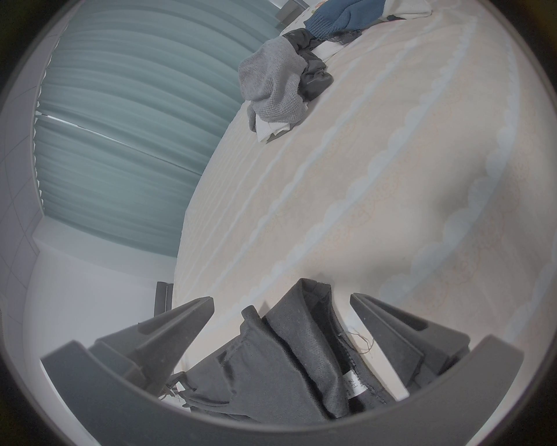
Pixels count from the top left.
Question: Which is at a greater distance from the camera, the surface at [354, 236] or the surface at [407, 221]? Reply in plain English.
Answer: The surface at [354, 236] is further away.

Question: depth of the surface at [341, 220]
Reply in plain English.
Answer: Approximately 4.9 in.

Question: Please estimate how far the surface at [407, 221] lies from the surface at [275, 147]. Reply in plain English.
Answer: Roughly 9.2 in in a straight line.

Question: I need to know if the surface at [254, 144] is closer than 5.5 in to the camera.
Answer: Nope

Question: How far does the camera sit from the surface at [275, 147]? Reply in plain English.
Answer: It's roughly 9.9 in from the lens.

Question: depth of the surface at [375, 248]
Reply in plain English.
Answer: Its depth is about 3.8 in.

